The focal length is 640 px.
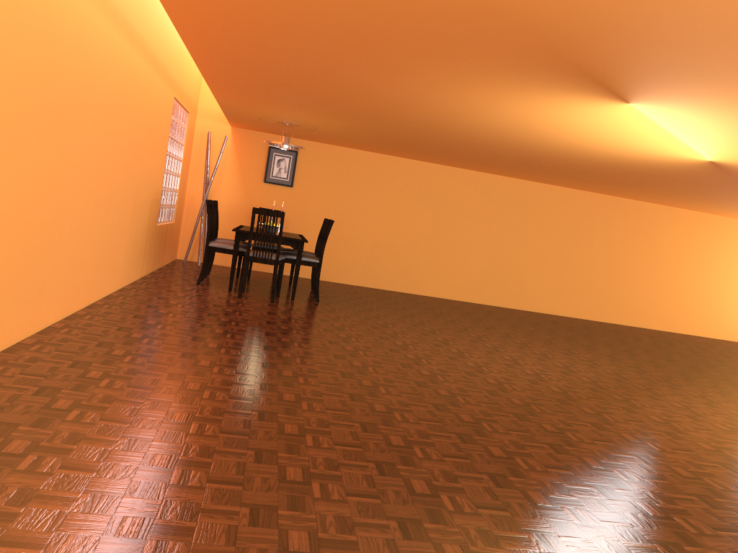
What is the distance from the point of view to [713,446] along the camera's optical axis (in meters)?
3.23

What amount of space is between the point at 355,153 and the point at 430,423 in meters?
5.71

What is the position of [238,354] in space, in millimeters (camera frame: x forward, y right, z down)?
(3524, -721, 431)

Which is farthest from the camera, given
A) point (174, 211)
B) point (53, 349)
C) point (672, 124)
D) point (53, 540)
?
point (174, 211)

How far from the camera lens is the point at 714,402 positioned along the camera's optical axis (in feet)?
14.4

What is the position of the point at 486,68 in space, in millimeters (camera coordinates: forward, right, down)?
(3302, 609, -1074)

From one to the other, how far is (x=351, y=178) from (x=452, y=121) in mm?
3240

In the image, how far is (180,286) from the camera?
571cm

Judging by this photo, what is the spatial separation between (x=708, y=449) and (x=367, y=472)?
6.44ft

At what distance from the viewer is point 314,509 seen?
1.83 m

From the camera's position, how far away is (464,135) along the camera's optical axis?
220 inches

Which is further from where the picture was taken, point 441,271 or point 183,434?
point 441,271

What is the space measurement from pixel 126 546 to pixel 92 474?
0.40m

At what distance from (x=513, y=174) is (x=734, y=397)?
13.3 ft

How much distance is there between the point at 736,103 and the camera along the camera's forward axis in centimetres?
318

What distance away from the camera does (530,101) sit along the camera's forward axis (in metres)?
3.88

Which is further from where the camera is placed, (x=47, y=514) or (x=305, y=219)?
(x=305, y=219)

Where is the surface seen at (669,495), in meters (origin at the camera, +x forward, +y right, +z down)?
(2.42, 1.14, 0.83)

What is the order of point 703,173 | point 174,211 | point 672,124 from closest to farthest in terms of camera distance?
1. point 672,124
2. point 703,173
3. point 174,211

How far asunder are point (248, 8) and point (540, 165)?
14.8ft

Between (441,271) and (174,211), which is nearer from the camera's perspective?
(174,211)

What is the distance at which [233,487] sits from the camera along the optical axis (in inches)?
74.2

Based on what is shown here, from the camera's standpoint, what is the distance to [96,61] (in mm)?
3590
